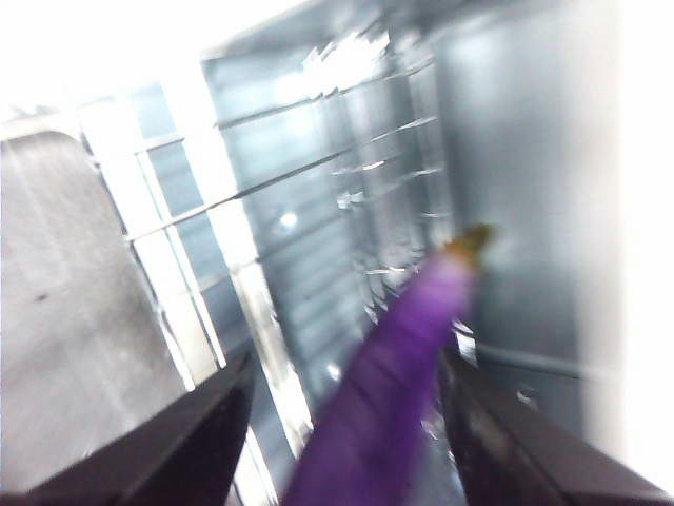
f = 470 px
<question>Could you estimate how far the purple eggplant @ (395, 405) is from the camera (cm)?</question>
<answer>Roughly 17.9 centimetres.</answer>
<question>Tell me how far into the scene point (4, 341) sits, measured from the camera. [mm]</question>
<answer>Its depth is about 176 millimetres.</answer>
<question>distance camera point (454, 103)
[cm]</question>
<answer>About 29.4 centimetres from the camera.</answer>
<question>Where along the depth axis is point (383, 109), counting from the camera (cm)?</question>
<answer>I'd estimate 29.2 centimetres.</answer>
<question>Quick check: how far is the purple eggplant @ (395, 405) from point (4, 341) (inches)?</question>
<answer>It's about 5.8 inches.</answer>
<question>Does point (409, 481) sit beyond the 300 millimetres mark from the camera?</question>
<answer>no</answer>
